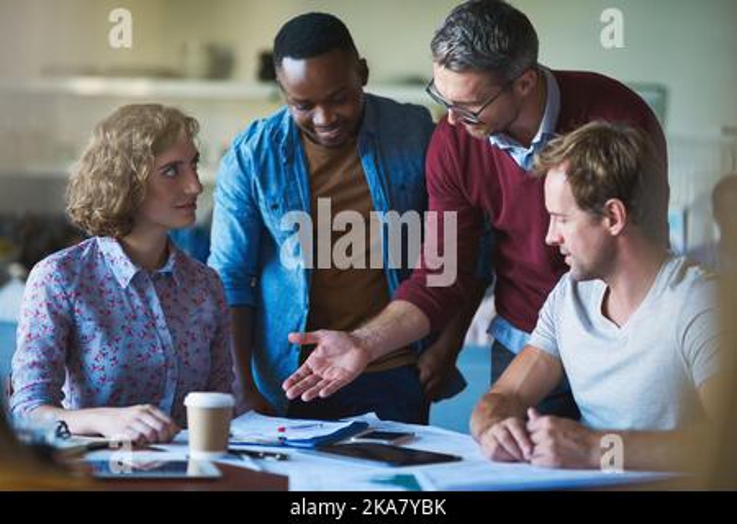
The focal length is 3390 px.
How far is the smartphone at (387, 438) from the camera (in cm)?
584.3
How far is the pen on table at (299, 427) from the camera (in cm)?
592.5
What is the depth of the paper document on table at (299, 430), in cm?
588.3
